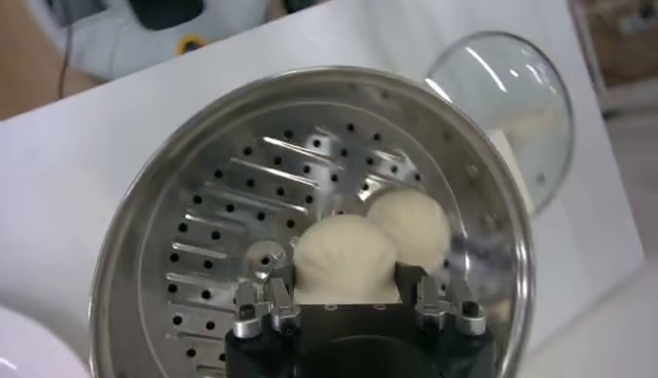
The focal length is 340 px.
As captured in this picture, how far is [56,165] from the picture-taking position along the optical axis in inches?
13.94

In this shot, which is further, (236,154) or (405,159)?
(405,159)

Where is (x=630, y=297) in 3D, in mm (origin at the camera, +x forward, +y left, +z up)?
(566, -505, -172)

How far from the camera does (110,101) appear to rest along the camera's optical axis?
36.6 centimetres

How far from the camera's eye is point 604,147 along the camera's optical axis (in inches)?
22.46

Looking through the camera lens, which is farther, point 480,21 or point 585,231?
point 585,231

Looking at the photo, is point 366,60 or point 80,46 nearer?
point 366,60

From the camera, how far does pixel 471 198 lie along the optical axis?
0.968ft

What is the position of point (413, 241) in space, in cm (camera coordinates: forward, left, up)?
(26.3, -6.4, -3.6)

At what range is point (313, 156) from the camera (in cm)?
28.1

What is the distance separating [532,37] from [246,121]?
0.497m

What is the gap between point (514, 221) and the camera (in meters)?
0.258

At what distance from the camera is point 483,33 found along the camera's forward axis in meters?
0.499

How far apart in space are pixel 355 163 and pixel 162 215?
15.5 centimetres

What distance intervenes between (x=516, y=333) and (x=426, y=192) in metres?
0.132

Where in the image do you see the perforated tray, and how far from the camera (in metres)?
(226, 222), 0.259 metres

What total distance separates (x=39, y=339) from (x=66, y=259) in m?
0.079

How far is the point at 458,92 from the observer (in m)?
0.489
